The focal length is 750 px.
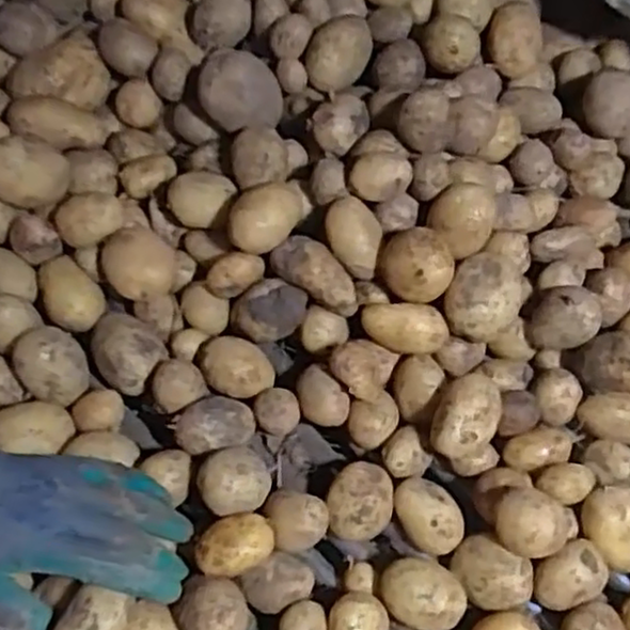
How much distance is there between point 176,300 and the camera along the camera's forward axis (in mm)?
627

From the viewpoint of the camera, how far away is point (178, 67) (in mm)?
671

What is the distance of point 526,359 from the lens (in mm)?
583

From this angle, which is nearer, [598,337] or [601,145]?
[598,337]

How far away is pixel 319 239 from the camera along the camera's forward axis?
0.60 meters

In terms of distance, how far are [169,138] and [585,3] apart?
0.48 metres

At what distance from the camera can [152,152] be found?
69.3cm

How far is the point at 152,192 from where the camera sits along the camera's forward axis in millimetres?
651

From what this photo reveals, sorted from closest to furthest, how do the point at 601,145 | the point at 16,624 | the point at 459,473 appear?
the point at 16,624 → the point at 459,473 → the point at 601,145

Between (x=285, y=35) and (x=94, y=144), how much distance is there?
185mm

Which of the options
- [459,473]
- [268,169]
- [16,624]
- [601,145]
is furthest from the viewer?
[601,145]

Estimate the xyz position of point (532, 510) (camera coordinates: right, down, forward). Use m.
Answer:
(0.144, 0.130, 0.480)

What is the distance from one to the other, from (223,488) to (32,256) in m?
0.27

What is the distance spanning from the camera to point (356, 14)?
2.163 feet

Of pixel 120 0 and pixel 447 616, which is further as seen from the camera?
pixel 120 0

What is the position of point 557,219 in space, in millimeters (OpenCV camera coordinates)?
(203, -80, 614)

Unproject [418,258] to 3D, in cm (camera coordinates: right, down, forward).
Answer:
(7.5, -4.0, 54.3)

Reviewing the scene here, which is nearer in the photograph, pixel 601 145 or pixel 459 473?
pixel 459 473

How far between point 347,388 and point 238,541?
0.447 ft

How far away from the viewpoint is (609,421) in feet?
1.77

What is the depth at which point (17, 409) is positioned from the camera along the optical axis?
1.850 ft

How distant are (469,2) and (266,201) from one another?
0.854ft

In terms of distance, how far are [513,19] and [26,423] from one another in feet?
1.68
